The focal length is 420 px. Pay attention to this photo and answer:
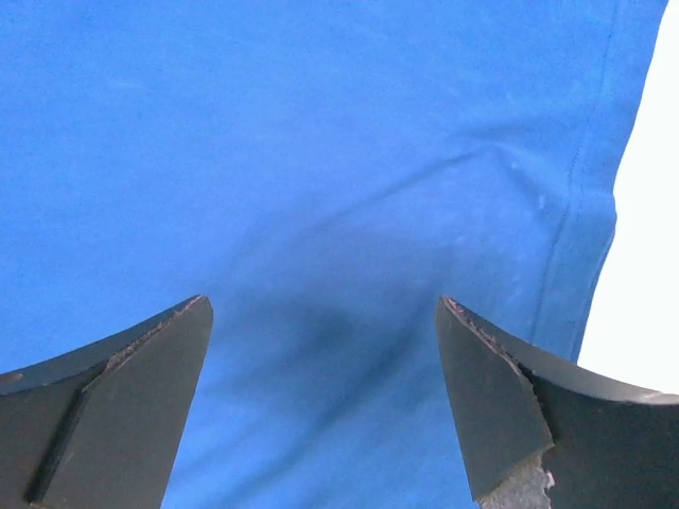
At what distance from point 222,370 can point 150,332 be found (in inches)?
6.40

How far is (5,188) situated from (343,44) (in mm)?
223

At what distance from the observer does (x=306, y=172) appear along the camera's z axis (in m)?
0.24

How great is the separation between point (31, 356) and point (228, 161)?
7.11 inches

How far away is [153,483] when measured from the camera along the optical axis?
10.5 centimetres

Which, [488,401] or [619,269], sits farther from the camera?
[619,269]

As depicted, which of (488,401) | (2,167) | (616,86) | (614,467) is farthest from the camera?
(2,167)

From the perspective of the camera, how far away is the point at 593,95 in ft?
0.75

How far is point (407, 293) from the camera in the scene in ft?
0.81

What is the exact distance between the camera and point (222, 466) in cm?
26.5

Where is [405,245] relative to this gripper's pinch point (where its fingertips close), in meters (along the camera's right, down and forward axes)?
(0.045, -0.026, 0.094)

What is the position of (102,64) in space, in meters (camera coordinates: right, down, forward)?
(-0.140, -0.116, 0.242)

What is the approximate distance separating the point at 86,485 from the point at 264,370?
0.18 m

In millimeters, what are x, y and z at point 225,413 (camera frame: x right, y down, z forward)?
(-72, 96, 261)

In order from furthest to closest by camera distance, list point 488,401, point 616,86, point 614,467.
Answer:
point 616,86, point 488,401, point 614,467

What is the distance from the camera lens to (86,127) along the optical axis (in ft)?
0.81

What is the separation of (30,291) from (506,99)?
311mm

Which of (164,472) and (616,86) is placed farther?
(616,86)

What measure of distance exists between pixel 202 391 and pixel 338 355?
9.0cm

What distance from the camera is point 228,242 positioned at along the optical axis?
0.25m

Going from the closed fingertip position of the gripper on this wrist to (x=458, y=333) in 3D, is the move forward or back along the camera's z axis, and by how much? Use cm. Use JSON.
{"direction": "back", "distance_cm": 2.7}

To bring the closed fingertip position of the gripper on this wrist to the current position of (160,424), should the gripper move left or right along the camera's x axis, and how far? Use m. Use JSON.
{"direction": "left", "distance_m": 0.041}

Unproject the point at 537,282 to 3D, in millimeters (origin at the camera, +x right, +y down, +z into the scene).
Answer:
(115, 13, 241)

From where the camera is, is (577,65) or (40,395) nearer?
(40,395)

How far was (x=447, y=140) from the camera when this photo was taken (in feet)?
0.78

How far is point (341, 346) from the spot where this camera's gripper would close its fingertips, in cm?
10.9

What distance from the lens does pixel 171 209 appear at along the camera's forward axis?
249 mm
